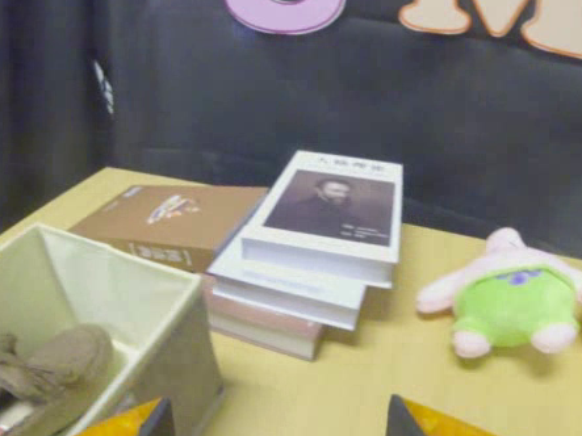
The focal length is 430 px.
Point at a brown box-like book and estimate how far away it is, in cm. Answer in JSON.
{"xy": [167, 222], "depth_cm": 55.7}
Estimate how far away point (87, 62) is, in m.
0.868
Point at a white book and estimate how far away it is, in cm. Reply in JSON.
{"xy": [319, 229], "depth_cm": 47.5}
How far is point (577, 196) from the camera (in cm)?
67.5
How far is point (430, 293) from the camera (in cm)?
49.7
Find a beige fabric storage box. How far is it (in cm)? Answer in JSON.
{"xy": [40, 284], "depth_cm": 37.5}
